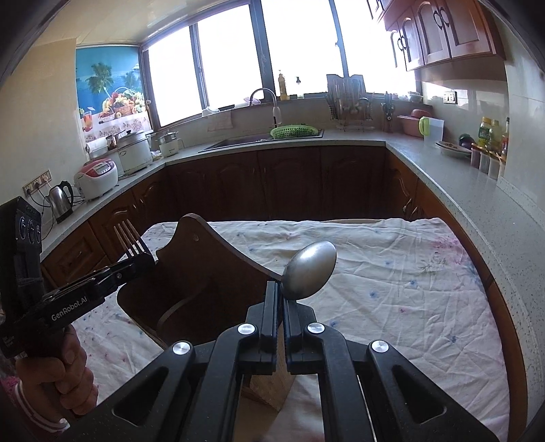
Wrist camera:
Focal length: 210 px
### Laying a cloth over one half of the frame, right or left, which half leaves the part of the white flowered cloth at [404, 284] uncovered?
left

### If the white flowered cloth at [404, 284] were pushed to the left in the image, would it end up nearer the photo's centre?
yes

